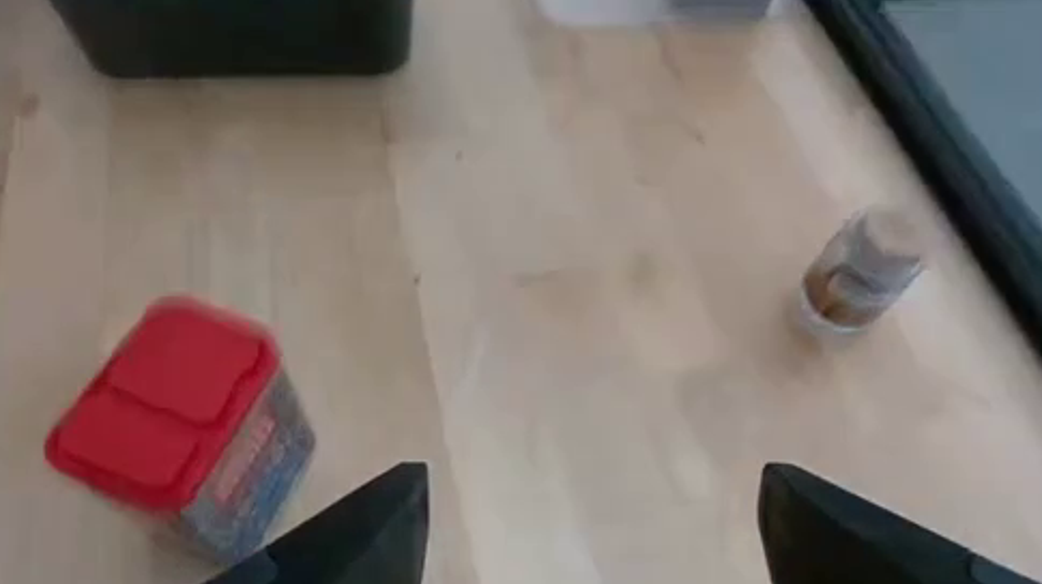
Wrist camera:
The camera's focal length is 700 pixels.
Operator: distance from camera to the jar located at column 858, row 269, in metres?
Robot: 0.309 metres
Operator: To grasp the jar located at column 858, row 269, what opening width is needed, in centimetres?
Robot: 4.1 centimetres
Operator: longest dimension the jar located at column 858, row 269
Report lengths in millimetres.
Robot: 60 millimetres
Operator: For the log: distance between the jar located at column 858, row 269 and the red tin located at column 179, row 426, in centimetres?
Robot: 27.8 centimetres
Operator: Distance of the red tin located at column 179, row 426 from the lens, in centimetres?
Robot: 20.6 centimetres
